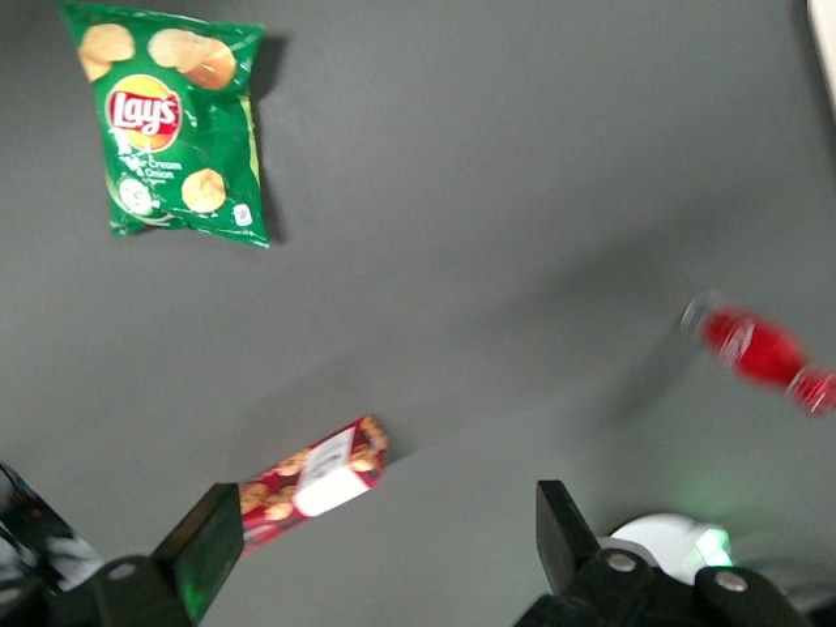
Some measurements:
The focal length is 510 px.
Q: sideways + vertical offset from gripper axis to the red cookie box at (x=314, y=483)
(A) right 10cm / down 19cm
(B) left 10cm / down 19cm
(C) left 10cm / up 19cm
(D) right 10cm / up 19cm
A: (B)
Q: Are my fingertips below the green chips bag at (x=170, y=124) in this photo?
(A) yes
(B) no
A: (A)
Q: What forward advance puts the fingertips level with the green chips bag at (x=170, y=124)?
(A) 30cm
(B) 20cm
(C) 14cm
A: (A)
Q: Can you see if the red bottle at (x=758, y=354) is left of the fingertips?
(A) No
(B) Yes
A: (A)
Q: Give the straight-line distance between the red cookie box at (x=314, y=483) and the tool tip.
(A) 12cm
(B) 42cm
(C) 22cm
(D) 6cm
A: (B)
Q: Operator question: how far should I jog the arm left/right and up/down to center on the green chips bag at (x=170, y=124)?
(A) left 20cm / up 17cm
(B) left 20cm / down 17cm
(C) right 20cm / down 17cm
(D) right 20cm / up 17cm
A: (A)
